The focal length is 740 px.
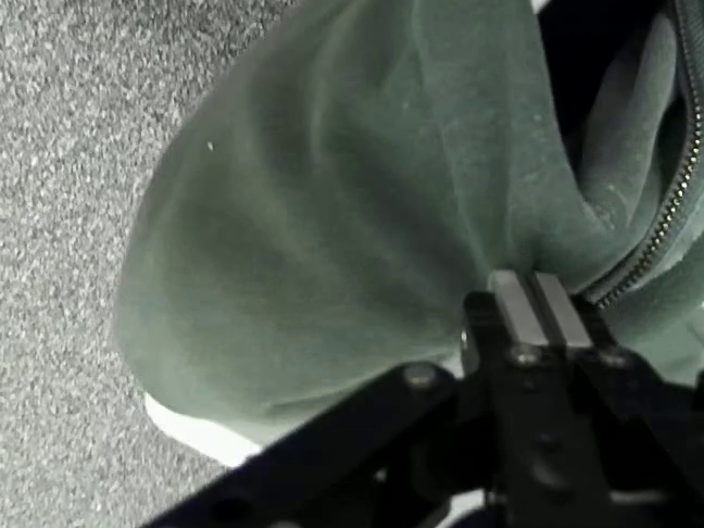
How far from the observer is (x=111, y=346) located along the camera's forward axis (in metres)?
1.309

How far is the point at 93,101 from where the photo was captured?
1.039 metres

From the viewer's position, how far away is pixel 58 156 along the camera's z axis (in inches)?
43.31

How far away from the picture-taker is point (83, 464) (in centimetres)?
151.2

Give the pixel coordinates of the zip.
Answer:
[686, 173]

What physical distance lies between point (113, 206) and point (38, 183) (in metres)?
0.116

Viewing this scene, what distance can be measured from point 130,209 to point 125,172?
0.064m

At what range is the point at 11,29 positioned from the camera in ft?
3.266

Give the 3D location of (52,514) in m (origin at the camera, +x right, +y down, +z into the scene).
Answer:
(-0.628, 0.526, 1.620)

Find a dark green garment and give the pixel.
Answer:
(327,222)

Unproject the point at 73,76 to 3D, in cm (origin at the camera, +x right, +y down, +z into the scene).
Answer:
(-38.0, -25.7, 102.1)

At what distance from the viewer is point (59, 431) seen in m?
1.464

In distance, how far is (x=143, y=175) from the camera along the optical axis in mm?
1099

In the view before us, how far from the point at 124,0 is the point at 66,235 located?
403 millimetres

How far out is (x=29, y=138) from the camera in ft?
3.573
